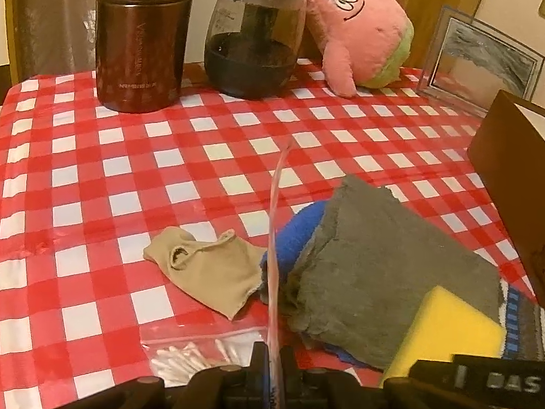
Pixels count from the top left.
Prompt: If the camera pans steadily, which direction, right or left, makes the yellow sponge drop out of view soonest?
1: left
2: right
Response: 1

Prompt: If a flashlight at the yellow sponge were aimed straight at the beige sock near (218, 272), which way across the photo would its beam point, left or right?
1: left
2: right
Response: 1

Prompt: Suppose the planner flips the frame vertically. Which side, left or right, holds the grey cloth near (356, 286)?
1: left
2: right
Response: 2

